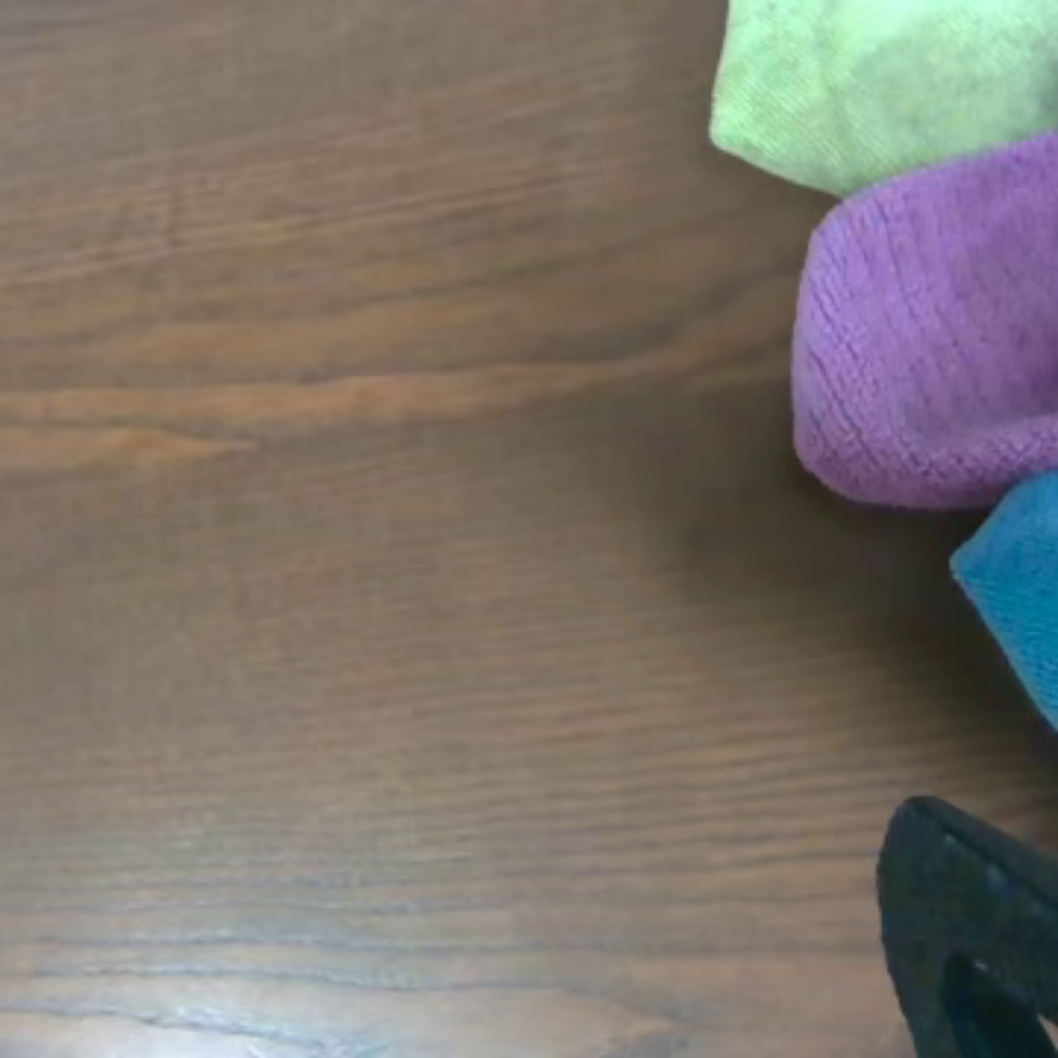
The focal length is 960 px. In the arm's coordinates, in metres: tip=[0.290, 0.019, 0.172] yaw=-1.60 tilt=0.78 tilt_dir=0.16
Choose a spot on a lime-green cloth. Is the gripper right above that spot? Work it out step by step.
Lime-green cloth: at (871, 86)
Where the gripper would land: (520, 862)
Offset right in the image ≈ 0.116 m
Offset up in the image ≈ 0.223 m
Image right, in the arm's axes = (cos(yaw), sin(yaw)) = (cos(-1.60), sin(-1.60)) = (-0.029, -1.000)
Image up, in the arm's axes = (-sin(yaw), cos(yaw)) = (1.000, -0.029)
Move = offset right × image right + offset up × image up = 0.116 × (-0.029, -1.000) + 0.223 × (1.000, -0.029) = (0.220, -0.122) m
New position = tip + move = (0.290, 0.019) + (0.220, -0.122) = (0.510, -0.103) m
Distance to move = √(0.220² + (-0.122)²) = 0.252 m
Lined up (within 0.02 m)? 0.252 ≥ 0.02, so no
